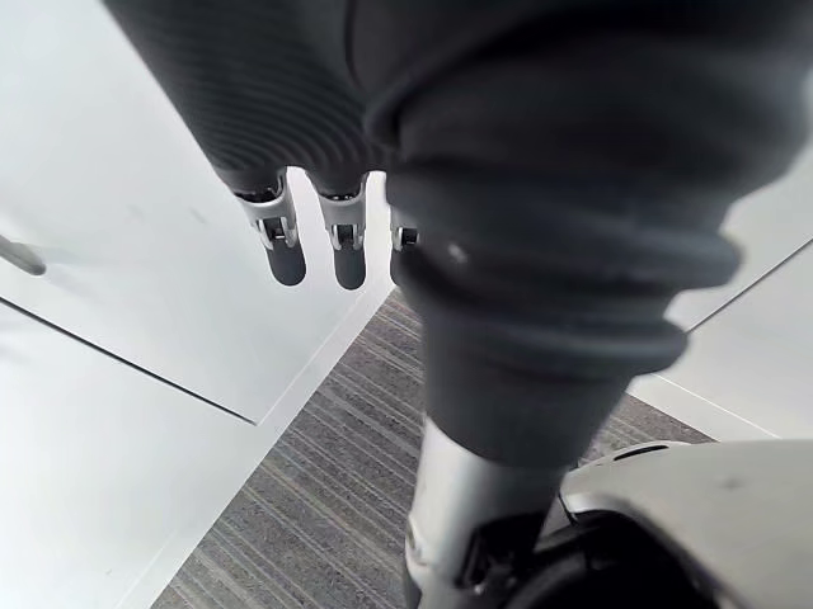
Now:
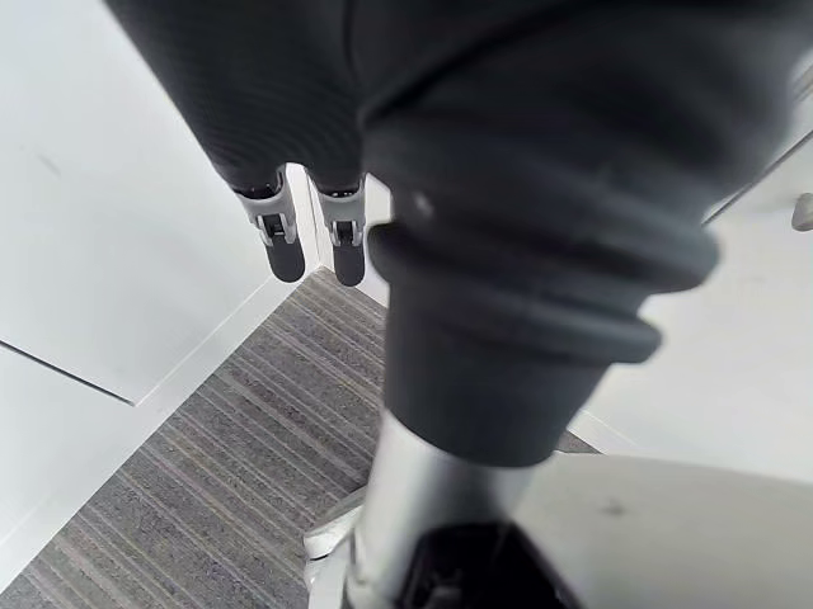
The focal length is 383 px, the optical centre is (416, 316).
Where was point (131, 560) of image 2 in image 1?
[263, 570]
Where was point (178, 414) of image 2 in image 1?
[290, 430]
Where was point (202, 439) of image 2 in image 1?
[314, 454]
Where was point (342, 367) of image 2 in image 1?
hidden
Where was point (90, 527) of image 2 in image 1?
[224, 540]
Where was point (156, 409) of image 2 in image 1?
[274, 426]
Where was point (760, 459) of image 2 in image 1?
out of view
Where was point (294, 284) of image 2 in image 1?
[377, 299]
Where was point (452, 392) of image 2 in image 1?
on the gripper
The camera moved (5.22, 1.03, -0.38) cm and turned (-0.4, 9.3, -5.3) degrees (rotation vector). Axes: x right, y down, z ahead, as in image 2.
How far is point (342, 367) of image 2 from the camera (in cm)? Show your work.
In image 1: hidden, so can't triangulate
Estimated depth ≈ 75.7 cm
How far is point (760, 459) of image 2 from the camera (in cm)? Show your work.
In image 1: out of view, so can't triangulate
Estimated depth ≈ 43.6 cm
